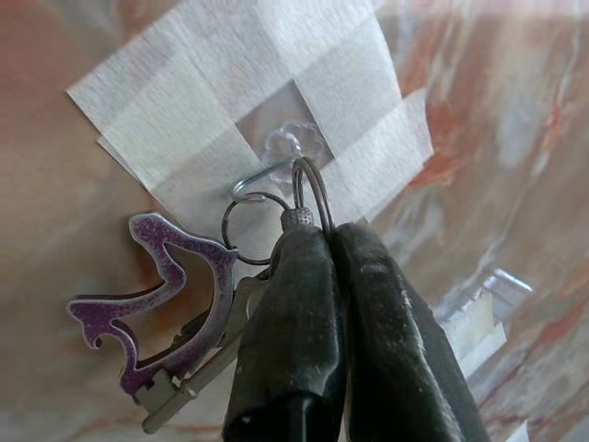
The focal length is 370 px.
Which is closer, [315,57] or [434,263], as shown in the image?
[315,57]

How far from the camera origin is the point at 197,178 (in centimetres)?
11.9

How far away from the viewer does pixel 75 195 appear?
10.6 centimetres

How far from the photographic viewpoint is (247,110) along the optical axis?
0.117m

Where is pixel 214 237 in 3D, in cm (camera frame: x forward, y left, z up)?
(12.6, 2.6, -0.7)

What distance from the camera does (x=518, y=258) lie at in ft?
0.765

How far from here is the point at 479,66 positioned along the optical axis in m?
0.150

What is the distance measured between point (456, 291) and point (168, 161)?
0.595ft

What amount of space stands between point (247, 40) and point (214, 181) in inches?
1.74

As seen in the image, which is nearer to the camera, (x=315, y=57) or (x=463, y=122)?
(x=315, y=57)

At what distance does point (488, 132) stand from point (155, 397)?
0.175m

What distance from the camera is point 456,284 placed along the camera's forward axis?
0.215m

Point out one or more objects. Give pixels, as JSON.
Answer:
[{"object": "wire ring", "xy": [317, 184]}, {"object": "small clear hook", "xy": [292, 147]}]

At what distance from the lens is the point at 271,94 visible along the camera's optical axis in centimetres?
11.8

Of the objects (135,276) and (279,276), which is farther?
(135,276)

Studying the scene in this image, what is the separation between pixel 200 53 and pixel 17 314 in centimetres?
9.5

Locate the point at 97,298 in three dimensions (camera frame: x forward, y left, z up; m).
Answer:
(0.116, 0.061, -0.025)

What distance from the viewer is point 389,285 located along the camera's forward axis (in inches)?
2.63
